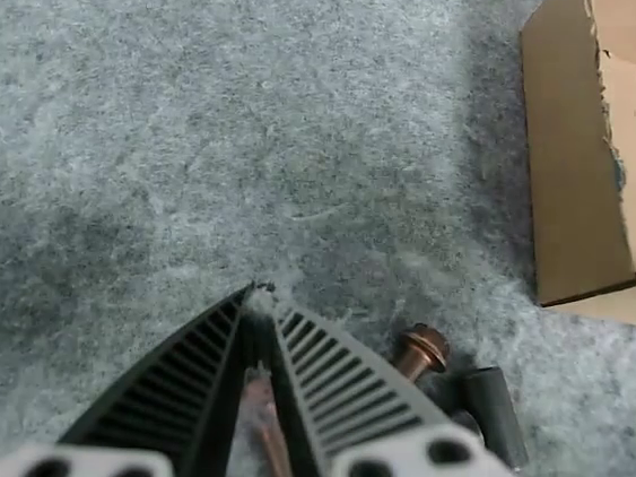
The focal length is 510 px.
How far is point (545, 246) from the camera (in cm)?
21.4
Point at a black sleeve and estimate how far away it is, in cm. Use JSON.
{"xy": [495, 412], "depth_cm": 17.8}
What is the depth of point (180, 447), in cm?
8.2
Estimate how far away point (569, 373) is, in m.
0.203
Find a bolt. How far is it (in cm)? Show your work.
Pixel: (424, 349)
Edge pixels: (399, 343), (446, 365)
Size in the image = √((446 - 399)² + (365 - 343)²) = 52 px
Actual size ≈ 1.8 cm
Distance from the camera = focal length × actual size / size in the image = 510 × 1.8 / 52 = 17.7 cm
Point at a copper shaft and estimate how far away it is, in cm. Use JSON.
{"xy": [268, 434], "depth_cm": 17.2}
